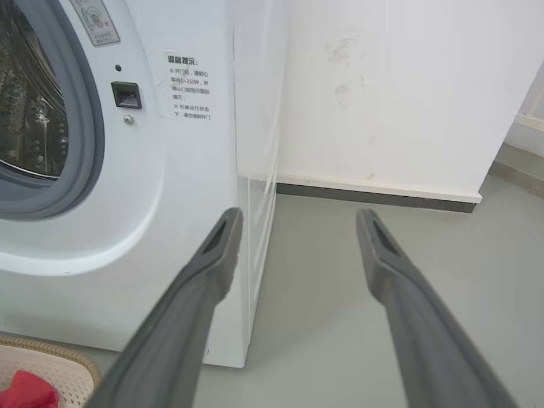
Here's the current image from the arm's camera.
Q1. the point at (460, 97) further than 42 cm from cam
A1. yes

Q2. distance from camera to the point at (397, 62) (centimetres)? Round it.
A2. 73 cm

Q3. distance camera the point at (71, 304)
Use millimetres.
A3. 444 mm

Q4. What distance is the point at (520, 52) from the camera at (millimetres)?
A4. 664 mm

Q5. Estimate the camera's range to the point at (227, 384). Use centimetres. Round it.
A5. 51 cm

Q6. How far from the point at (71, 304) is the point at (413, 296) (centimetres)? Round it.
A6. 52 cm

